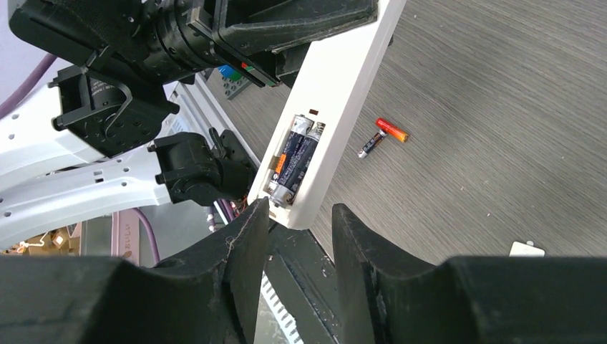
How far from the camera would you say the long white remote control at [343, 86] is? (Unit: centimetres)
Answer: 15.5 cm
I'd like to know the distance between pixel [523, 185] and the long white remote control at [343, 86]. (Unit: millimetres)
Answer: 231 mm
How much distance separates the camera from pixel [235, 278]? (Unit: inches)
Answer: 3.0 in
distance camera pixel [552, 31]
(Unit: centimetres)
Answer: 28.3 cm
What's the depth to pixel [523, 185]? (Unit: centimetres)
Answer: 28.5 cm
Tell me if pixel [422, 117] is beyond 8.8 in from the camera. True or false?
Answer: true
